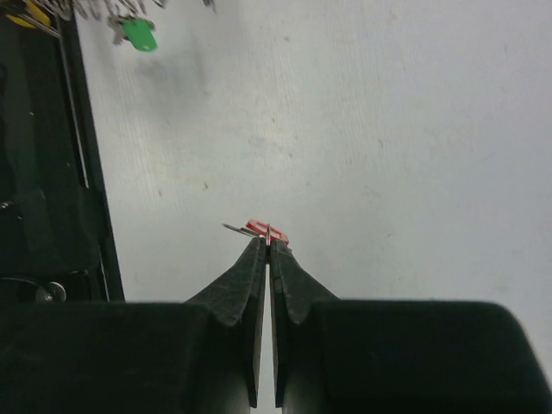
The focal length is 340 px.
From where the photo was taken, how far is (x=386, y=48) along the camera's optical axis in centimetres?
39.6

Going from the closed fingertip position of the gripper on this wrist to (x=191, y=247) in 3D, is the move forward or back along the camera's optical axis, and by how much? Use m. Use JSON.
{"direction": "forward", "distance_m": 0.228}

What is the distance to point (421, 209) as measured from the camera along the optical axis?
409 mm

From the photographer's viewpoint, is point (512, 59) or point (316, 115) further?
point (512, 59)

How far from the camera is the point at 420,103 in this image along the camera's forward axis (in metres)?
0.40

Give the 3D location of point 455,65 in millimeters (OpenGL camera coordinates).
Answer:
(220, 171, -407)

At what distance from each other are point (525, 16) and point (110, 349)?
22.10 inches

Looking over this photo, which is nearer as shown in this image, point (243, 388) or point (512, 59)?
point (243, 388)

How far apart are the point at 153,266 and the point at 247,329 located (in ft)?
1.08

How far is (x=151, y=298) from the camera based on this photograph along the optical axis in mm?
374

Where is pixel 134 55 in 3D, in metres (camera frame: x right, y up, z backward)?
(-0.150, 0.162, -0.363)

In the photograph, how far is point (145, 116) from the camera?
366 millimetres

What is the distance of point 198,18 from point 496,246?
1.465 ft

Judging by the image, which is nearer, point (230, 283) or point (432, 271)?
point (230, 283)

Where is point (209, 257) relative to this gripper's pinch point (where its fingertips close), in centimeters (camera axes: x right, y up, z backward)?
(-7.0, -3.9, -23.1)

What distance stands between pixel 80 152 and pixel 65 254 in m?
0.11

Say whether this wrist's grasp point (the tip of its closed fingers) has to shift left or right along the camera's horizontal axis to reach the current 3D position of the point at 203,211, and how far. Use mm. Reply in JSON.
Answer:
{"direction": "left", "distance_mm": 75}

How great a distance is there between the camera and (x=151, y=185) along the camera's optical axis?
1.213ft

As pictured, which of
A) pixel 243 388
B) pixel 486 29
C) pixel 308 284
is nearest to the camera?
pixel 243 388

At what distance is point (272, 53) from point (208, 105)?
0.307 feet

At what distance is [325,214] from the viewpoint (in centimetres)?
39.4

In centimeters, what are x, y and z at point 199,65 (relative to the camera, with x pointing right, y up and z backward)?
(-8.2, 15.5, -37.1)

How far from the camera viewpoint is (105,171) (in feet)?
1.19

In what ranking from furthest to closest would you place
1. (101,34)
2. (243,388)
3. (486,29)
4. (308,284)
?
(486,29) > (101,34) > (308,284) > (243,388)

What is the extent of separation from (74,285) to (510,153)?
53.0 centimetres

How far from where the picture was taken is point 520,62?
417 mm

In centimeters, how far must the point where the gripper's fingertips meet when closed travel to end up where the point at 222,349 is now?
10.1
